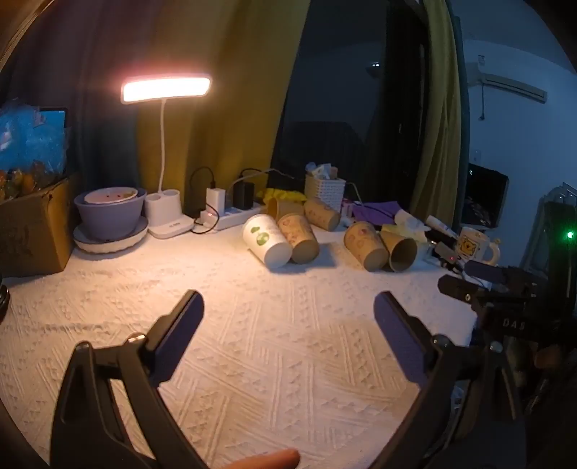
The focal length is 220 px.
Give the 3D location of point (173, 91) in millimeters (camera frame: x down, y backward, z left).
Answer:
(-233, -268, 184)

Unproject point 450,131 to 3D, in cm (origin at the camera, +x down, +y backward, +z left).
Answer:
(-61.1, -93.3, -95.6)

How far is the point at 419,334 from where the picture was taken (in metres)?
0.07

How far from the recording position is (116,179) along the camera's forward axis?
37.1 centimetres

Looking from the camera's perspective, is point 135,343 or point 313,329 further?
point 313,329

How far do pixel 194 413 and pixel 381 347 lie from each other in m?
0.22

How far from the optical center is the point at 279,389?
170mm

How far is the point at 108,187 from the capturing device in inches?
14.53

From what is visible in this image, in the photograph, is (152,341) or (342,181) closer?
(152,341)

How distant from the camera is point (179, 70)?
1.004ft

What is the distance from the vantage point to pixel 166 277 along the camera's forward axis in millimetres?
295

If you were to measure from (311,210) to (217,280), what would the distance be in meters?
0.33

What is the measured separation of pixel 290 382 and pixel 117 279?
0.917 ft

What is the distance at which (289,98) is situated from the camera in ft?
2.04

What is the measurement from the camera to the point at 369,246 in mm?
388

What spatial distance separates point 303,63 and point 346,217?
0.57 m

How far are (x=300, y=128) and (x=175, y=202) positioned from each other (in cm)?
47.5

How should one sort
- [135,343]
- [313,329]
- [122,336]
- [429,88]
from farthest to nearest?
[429,88], [313,329], [122,336], [135,343]

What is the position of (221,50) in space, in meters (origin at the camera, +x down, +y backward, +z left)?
(-0.415, -0.352, 0.148)

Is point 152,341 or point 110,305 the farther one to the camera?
point 110,305

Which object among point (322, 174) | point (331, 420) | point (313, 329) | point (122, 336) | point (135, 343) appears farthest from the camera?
point (322, 174)

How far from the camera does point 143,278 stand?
277 millimetres

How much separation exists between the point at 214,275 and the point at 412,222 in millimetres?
462
